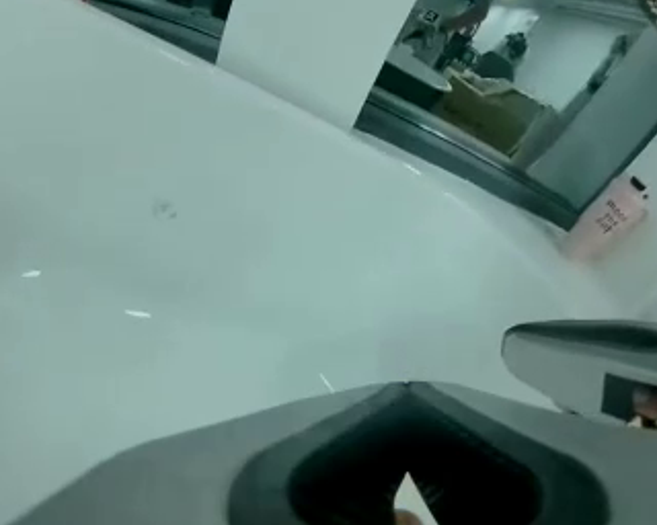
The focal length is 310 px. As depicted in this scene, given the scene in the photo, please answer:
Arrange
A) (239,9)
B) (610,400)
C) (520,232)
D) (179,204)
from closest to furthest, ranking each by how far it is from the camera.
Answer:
(610,400) < (239,9) < (179,204) < (520,232)

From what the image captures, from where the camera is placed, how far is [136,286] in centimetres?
52.3

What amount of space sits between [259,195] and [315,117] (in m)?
0.132

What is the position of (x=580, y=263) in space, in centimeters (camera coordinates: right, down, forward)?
(65.1, 1.2, 63.8)

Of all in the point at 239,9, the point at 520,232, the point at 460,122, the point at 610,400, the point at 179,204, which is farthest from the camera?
the point at 460,122

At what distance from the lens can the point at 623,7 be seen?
6.449 feet

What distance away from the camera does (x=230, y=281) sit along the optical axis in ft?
1.718

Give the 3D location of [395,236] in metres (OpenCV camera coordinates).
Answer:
(0.098, -0.038, 0.454)

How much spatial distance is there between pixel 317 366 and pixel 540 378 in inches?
18.32

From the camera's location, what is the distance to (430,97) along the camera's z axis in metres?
0.999

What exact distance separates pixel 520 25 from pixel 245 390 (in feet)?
17.117

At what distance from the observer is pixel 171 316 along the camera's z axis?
545mm

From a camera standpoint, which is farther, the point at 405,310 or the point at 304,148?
the point at 405,310

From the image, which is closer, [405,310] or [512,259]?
[512,259]

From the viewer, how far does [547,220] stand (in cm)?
77.6

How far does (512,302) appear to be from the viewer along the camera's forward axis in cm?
40.2

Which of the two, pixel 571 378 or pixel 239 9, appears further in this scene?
pixel 239 9

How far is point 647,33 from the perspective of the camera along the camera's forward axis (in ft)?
1.666

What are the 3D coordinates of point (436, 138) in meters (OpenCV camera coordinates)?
(0.258, -0.312, 0.698)

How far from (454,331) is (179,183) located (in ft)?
1.561

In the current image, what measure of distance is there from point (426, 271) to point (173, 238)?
0.399 metres

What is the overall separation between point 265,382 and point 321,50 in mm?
533

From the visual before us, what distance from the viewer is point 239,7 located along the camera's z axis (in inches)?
12.54
